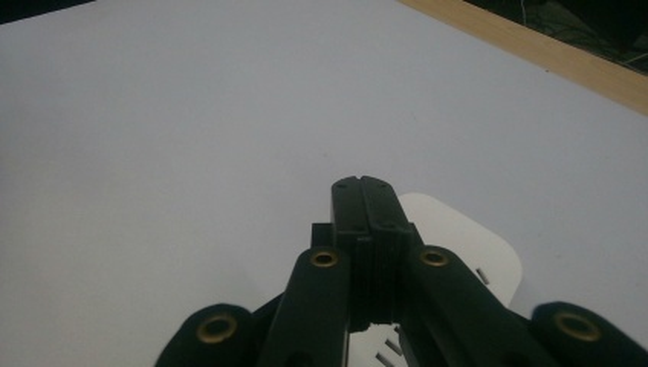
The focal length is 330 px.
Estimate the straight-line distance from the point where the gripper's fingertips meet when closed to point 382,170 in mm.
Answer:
113

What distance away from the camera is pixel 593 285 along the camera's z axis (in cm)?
17.3

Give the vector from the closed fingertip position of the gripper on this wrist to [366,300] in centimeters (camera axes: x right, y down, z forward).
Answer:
(0.1, 1.9, -3.6)

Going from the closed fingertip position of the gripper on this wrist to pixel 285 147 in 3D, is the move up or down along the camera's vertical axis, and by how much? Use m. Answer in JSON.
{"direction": "up", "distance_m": 0.034}

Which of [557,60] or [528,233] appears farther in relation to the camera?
[557,60]

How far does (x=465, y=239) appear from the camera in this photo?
15.4 centimetres

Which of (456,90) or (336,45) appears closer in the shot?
(456,90)

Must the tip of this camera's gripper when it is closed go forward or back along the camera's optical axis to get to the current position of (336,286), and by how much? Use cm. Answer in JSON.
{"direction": "back", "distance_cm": 4.9}

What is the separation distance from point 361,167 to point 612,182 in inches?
6.42

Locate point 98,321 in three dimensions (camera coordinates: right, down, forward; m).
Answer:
(-0.111, 0.068, 0.162)

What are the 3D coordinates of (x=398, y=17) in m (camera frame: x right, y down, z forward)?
(0.079, -0.175, 0.346)

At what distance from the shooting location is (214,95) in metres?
0.268

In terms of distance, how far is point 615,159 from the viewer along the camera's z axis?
226 millimetres

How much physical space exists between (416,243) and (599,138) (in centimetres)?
24.3

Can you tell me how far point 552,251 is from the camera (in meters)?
0.185

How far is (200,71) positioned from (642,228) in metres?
0.333

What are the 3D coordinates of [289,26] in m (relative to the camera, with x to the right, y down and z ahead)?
(-0.033, -0.160, 0.335)

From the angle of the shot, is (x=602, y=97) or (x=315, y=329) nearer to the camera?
(x=315, y=329)

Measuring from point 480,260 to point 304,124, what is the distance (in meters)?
0.152

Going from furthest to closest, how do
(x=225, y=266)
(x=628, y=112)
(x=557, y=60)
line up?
(x=557, y=60) > (x=628, y=112) > (x=225, y=266)

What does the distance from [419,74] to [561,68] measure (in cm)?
13.2

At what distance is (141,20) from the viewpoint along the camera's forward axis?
0.343 m

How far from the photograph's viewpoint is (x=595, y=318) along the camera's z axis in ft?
0.179

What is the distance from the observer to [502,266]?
0.146 meters

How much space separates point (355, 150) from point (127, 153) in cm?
15.9

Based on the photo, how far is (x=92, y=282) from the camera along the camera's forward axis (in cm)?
17.4

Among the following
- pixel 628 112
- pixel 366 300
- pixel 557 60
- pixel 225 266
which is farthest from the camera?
pixel 557 60
